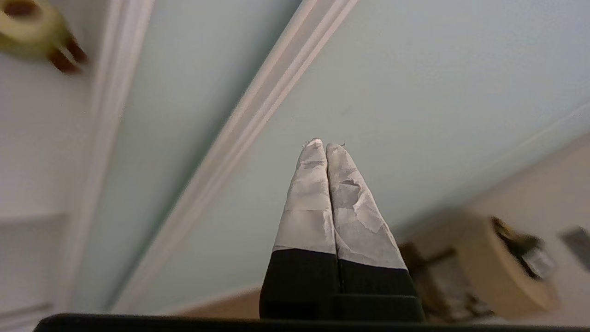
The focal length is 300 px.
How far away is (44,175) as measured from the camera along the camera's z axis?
0.461m

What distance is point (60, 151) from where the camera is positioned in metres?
0.495

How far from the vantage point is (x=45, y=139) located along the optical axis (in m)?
0.494

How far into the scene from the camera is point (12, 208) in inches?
16.28

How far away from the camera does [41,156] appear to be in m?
0.474

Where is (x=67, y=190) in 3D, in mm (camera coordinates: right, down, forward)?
(-372, 38, 468)

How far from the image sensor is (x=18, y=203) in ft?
1.382

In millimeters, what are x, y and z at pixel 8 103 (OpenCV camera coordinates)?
(-493, -107, 492)

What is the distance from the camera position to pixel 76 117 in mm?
547

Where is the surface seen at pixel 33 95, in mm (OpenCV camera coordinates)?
(-476, -128, 520)

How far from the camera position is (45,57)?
51.7cm

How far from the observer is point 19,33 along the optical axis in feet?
1.623
